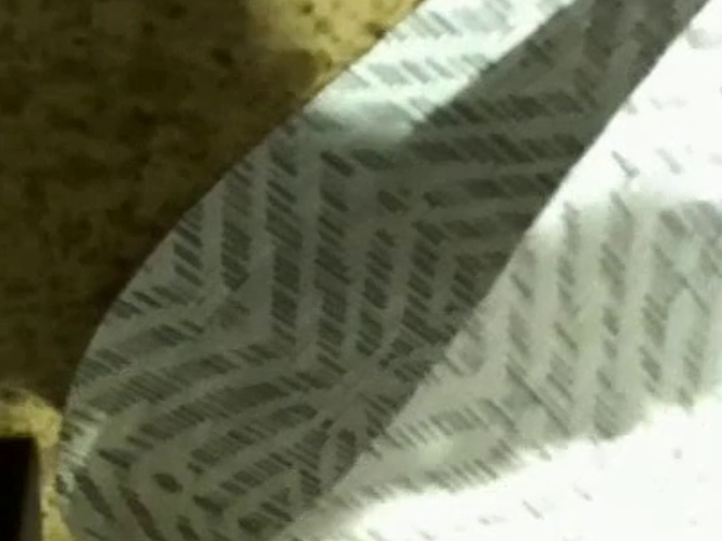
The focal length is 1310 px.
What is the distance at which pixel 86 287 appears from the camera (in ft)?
0.757

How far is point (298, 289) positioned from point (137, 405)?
36mm

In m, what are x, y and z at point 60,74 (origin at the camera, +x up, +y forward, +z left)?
(0.031, 0.201, 0.047)

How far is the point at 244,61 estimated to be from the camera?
0.207 meters

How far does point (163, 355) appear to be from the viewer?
0.768 ft

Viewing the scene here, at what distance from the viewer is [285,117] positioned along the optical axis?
0.216 meters

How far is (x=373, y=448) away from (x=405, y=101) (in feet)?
0.210

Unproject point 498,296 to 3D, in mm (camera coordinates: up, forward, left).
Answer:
(-4, 185, -18)

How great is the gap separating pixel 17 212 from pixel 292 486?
70 millimetres

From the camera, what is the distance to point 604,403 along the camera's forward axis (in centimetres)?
20.4

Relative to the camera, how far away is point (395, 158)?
22.5 cm

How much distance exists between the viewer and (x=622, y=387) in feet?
0.673

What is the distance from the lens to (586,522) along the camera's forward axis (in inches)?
8.25

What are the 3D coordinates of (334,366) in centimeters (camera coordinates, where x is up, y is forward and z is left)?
(-1.8, 25.2, 0.6)

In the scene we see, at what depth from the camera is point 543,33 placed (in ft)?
0.705

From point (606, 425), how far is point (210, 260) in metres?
0.072
